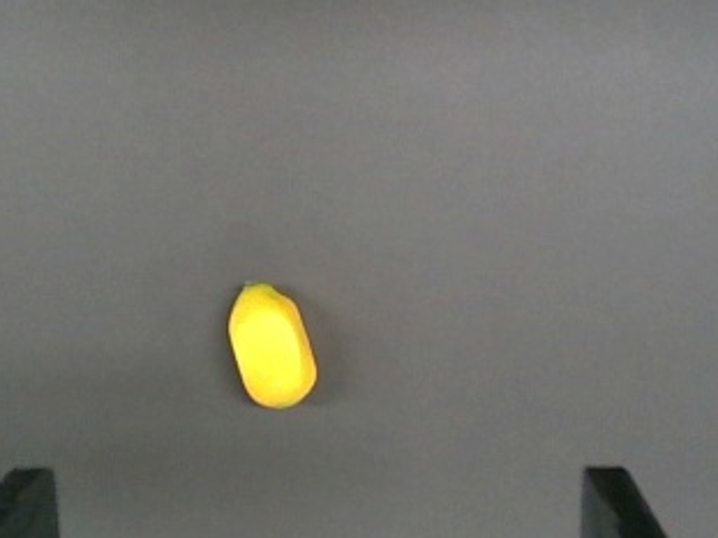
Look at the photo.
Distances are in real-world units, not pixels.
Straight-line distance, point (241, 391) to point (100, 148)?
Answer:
18 cm
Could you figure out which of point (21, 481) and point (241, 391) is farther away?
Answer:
point (241, 391)
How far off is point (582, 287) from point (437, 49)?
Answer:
18 cm
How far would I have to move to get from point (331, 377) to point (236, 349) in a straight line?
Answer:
7 cm
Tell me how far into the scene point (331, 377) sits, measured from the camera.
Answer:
61 cm
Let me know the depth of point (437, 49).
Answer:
57 cm
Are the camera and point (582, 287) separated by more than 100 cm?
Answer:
no
